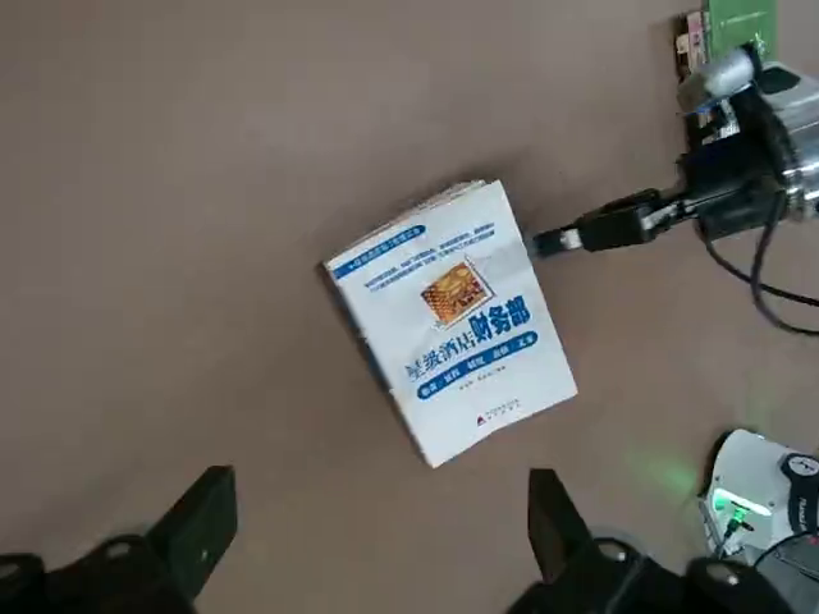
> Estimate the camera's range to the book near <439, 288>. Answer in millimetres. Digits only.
456
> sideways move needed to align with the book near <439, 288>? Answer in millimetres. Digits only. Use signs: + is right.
29
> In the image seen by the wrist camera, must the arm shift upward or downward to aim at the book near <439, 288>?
up
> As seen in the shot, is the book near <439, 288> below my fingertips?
no
